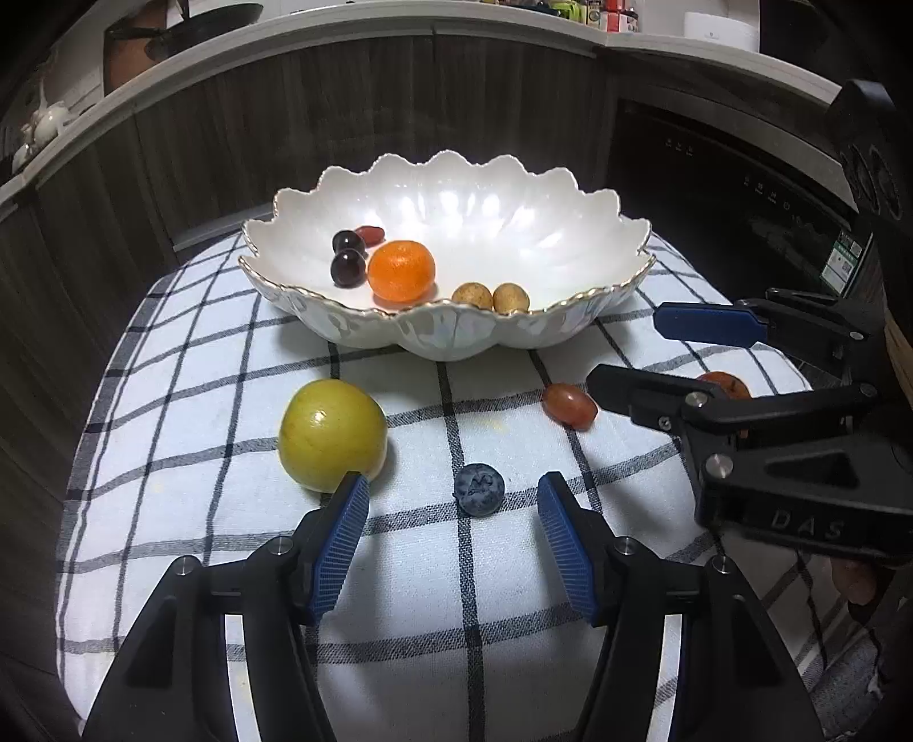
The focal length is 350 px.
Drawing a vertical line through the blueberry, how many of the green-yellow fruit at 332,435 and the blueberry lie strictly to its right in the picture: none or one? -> none
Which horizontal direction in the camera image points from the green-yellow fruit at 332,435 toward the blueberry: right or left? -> right
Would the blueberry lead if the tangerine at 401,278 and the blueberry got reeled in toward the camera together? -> yes
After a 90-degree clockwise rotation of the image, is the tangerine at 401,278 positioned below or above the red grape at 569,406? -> above
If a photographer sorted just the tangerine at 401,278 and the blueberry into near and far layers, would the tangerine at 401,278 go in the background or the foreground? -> the background
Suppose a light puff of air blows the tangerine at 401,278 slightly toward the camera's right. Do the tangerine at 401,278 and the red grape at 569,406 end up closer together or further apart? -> closer together
